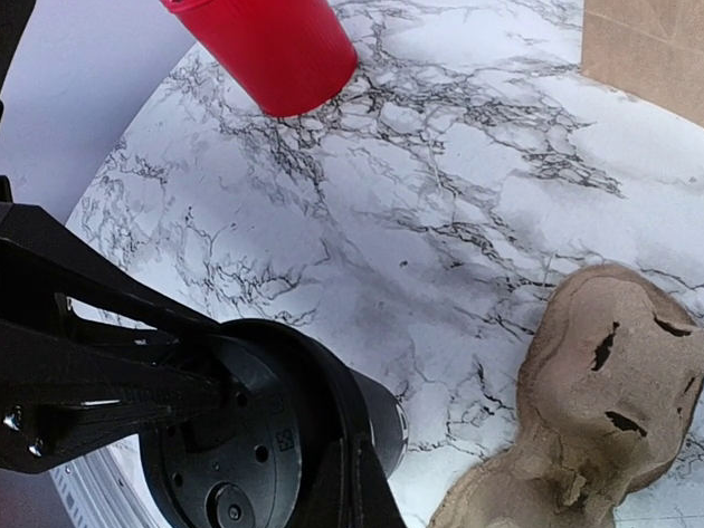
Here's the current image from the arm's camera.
The camera sees the surface at (32, 242) at a depth of 8.2 cm.
Comparing the surface at (586, 460) and the surface at (511, 182), the smaller distance from the camera belongs to the surface at (586, 460).
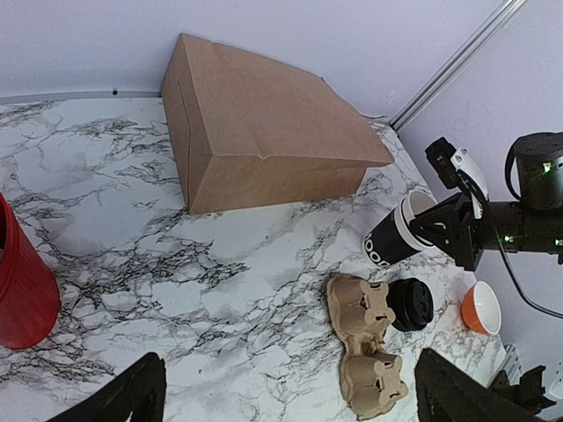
The camera sees the surface at (75, 364) at a depth of 22.1 cm.
Comparing the surface at (99, 61) and the surface at (269, 378), the smaller distance from the camera belongs to the surface at (269, 378).
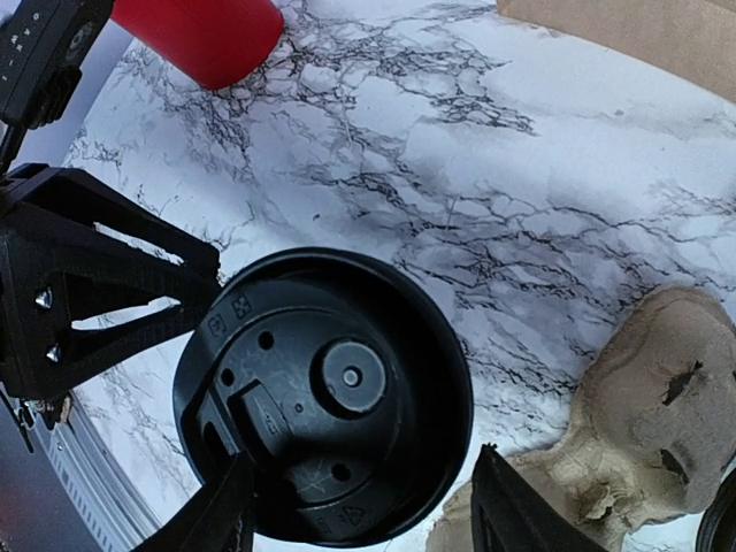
The camera sees the surface at (642, 144) at a depth of 17.9 cm.
Comparing the surface at (246, 50) and the surface at (214, 531), the smaller distance from the camera belongs to the surface at (214, 531).
